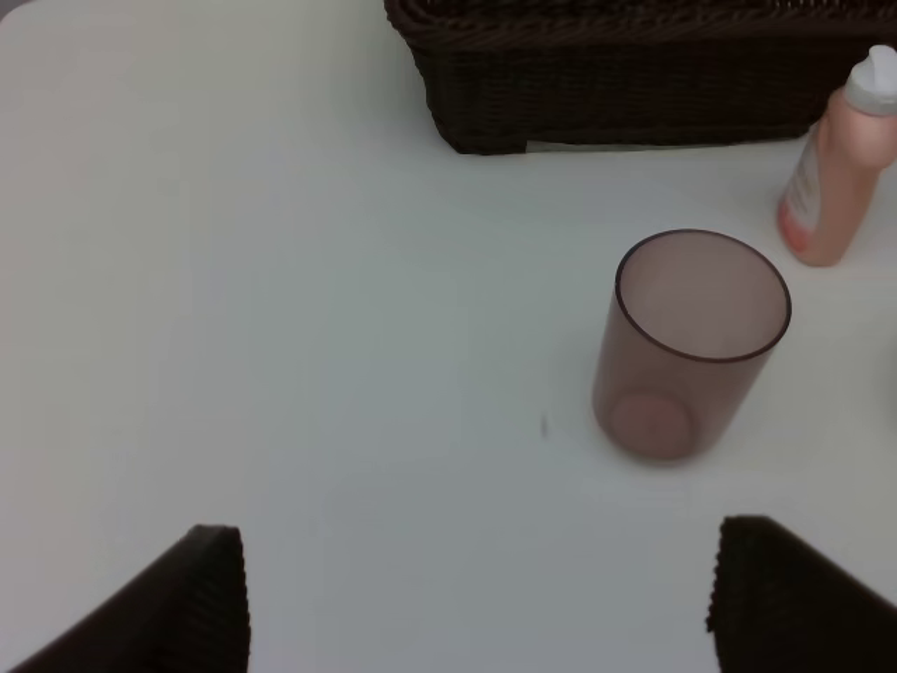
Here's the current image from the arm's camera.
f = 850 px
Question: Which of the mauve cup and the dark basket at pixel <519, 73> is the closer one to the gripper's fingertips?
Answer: The mauve cup.

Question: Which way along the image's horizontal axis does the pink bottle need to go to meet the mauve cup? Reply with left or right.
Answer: Left.

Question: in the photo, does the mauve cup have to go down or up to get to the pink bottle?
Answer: Up.

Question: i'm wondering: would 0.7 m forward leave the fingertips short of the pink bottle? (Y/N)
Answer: N.

